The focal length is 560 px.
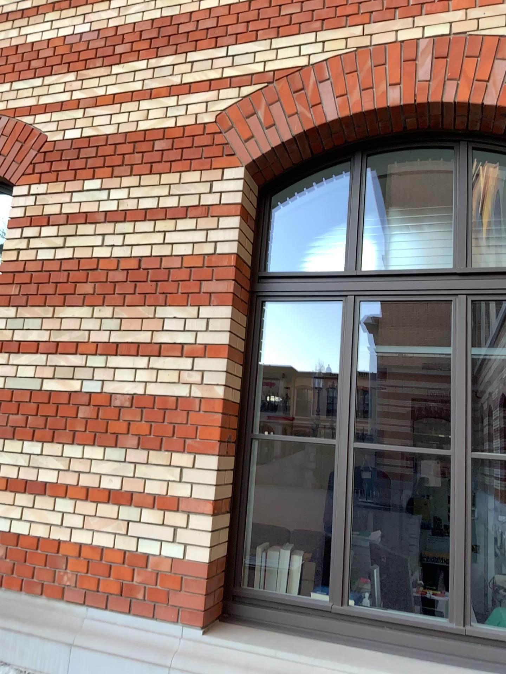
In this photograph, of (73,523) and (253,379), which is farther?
(253,379)

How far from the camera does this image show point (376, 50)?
2986 millimetres

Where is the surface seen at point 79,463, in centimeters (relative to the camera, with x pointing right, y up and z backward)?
(-92, -71, -299)

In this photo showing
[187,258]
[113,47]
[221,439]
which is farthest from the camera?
[113,47]

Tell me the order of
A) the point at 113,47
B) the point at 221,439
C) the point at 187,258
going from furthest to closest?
the point at 113,47
the point at 187,258
the point at 221,439

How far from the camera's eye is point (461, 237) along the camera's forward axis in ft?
9.46

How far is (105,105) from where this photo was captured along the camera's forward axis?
11.4 feet

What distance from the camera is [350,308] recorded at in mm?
2994

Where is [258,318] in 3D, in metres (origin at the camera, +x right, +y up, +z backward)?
(0.04, 0.06, -3.23)

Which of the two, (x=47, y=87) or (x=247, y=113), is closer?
(x=247, y=113)

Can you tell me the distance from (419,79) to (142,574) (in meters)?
2.85

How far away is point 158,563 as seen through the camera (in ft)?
8.96

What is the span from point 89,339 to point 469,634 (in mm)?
2374

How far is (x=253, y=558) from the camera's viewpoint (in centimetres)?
321

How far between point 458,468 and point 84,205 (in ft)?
8.31

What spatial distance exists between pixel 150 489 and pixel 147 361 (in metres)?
0.67

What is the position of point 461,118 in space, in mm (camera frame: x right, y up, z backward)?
(1066, 1078, -2855)

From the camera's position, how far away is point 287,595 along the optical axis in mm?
3049

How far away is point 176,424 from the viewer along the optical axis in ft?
9.43

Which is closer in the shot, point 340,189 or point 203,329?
point 203,329

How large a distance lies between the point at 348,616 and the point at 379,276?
1.68 metres

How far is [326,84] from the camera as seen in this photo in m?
3.03

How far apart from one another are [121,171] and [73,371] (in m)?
1.21
